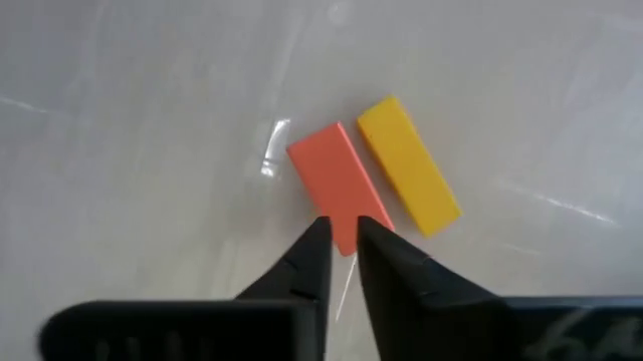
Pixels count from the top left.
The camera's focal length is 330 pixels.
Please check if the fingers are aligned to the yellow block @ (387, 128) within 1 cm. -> No.
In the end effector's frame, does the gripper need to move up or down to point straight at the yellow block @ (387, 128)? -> up
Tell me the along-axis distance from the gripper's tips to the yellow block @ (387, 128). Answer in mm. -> 71
